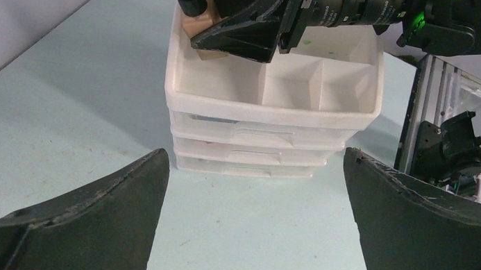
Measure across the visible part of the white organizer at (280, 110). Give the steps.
True size: about 23.0 cm
Edges: (165, 85), (379, 109)
Size in pixels = sqrt((379 - 165)^2 + (109 - 85)^2) = 215 px
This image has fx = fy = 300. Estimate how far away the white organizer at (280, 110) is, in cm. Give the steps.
Distance from the camera = focal length * true size / size in pixels = 300 * 23.0 / 215 = 32.1 cm
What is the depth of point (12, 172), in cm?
44.0
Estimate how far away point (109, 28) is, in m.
0.596
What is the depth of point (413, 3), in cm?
26.3
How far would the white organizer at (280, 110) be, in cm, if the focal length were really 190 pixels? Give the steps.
Distance from the camera = focal length * true size / size in pixels = 190 * 23.0 / 215 = 20.3 cm
